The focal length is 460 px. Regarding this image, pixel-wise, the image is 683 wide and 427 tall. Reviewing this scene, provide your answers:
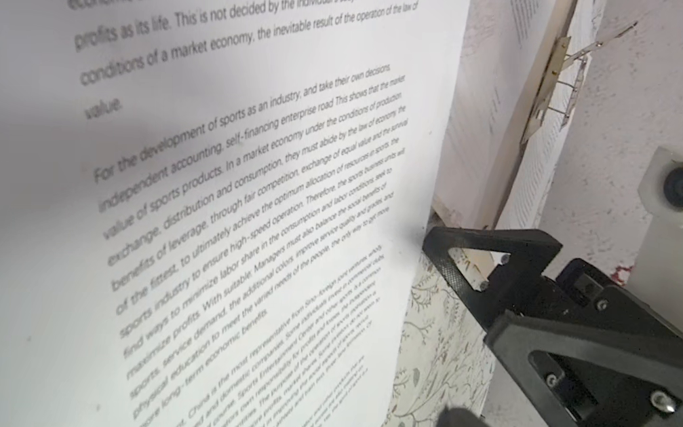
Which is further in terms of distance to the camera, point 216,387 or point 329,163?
point 329,163

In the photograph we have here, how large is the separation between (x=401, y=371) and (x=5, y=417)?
0.892ft

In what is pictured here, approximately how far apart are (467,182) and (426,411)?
0.656 ft

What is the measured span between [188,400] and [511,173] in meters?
0.372

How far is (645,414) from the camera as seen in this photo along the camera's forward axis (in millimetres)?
227

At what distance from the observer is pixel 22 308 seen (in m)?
0.082

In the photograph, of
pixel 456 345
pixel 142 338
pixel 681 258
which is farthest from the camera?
pixel 456 345

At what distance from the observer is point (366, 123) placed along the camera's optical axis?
186mm

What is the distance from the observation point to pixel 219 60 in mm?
110

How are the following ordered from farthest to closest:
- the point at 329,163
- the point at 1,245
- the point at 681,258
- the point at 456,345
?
the point at 456,345 > the point at 681,258 > the point at 329,163 > the point at 1,245

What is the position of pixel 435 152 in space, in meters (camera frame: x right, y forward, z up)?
(0.047, 0.263, 0.032)

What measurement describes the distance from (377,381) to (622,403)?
0.373 feet

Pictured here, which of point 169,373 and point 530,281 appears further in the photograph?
point 530,281

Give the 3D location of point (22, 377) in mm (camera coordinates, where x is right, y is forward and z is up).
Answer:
(-68, 87, -33)

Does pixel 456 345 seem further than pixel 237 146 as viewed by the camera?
Yes

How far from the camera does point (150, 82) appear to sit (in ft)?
0.307

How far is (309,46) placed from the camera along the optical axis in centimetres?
14.0

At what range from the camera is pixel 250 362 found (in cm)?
16.4

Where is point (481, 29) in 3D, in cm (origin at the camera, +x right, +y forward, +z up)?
(7.4, 27.2, 9.7)

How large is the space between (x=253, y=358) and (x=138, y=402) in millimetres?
50

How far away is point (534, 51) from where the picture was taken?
394mm

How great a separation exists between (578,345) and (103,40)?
0.213m

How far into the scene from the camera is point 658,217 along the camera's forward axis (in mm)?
264
